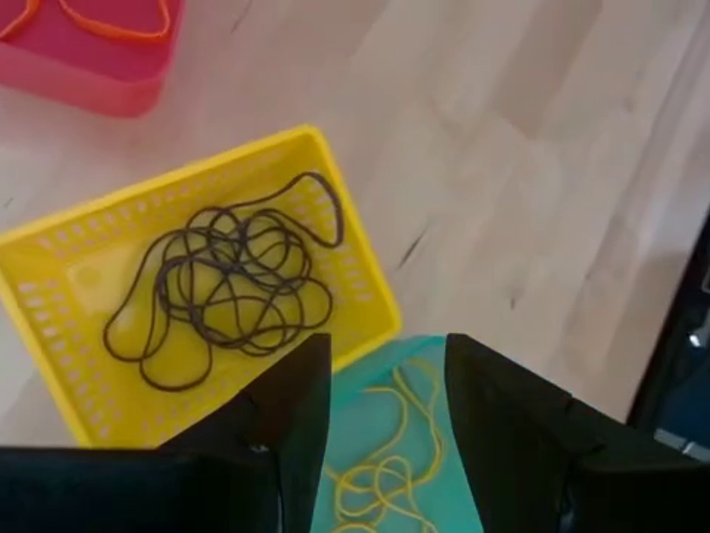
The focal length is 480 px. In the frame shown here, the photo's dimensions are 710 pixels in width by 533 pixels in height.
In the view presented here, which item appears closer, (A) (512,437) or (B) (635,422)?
(A) (512,437)

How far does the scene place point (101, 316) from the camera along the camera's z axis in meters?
0.237

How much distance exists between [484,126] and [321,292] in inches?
6.61

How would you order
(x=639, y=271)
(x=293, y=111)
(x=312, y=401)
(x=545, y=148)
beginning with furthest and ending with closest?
1. (x=639, y=271)
2. (x=545, y=148)
3. (x=293, y=111)
4. (x=312, y=401)

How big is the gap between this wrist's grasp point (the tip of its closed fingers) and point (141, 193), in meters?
0.139

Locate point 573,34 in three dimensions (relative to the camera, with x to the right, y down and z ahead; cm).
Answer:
(16.8, -17.9, 37.8)

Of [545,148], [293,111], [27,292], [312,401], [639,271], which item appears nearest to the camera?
[312,401]

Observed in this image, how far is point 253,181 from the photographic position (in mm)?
254

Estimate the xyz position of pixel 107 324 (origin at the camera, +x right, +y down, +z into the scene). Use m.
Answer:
(-0.126, 0.030, 0.236)

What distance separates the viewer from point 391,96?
31.2 cm

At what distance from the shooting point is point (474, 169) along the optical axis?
13.19 inches

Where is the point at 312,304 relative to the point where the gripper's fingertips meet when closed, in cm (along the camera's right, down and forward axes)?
(-2.9, 0.2, 17.1)

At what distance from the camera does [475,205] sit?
1.097 feet

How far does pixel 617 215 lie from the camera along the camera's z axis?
388 mm

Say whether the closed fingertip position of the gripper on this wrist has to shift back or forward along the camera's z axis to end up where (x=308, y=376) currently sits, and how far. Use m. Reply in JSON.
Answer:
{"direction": "back", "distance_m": 0.027}

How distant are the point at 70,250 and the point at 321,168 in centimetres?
12.6

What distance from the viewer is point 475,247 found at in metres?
0.333

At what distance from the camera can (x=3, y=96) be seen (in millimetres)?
226

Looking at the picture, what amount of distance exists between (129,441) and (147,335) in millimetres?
54

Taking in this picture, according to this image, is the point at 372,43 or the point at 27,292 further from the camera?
the point at 372,43

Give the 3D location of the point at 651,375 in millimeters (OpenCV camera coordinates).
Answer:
(239, 88, 396)

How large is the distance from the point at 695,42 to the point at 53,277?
53.3 cm

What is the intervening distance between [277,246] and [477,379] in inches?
8.17

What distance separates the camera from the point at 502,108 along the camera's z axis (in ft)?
1.137

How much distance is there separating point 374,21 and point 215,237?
175 mm

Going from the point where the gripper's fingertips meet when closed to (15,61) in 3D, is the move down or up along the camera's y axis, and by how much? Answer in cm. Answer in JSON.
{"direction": "up", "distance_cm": 10.3}

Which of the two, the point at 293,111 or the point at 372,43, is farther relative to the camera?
the point at 372,43
